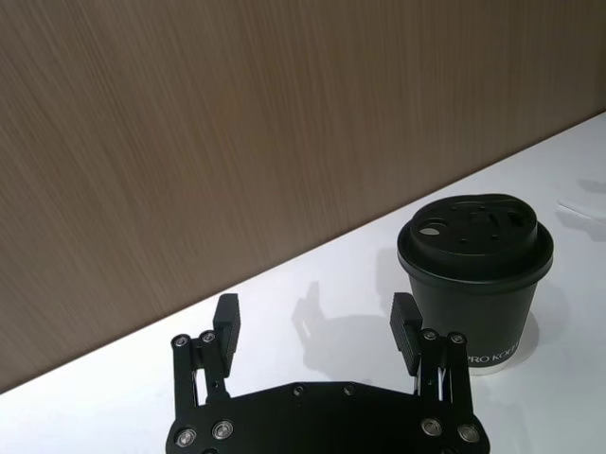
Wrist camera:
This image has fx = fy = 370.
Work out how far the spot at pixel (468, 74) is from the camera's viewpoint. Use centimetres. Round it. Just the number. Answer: 45
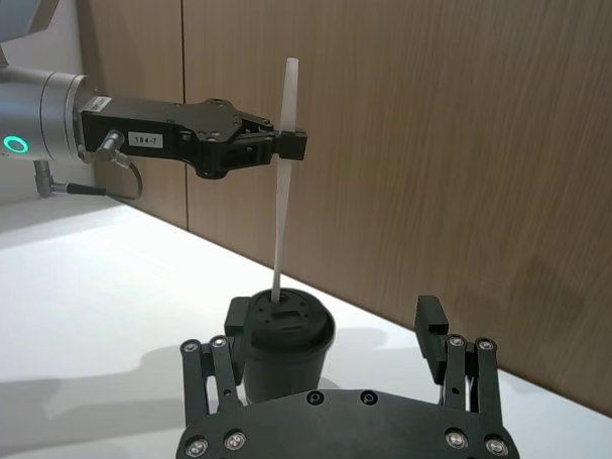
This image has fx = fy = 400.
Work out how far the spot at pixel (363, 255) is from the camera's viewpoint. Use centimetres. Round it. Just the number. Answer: 53
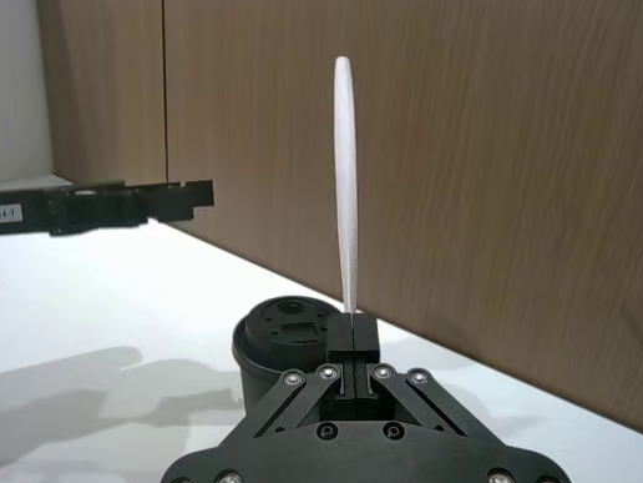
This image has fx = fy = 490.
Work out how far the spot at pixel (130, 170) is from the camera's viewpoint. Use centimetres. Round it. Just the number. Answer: 78
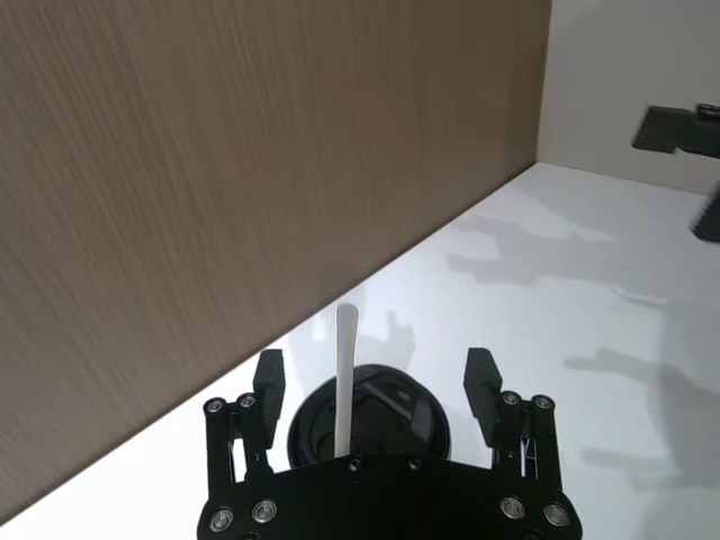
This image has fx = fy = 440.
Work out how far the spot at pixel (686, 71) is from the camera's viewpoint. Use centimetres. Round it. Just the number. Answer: 52
